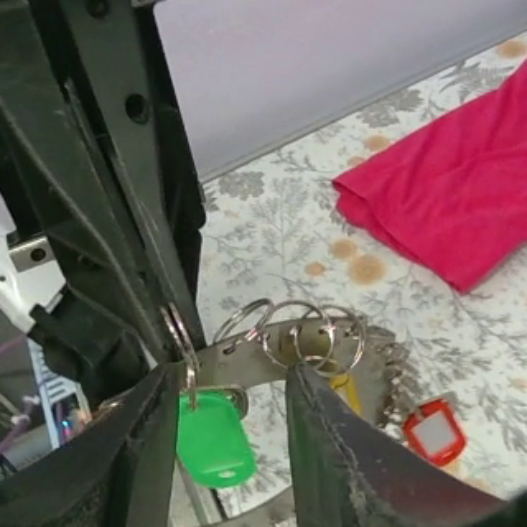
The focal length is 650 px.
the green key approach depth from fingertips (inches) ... 0.4
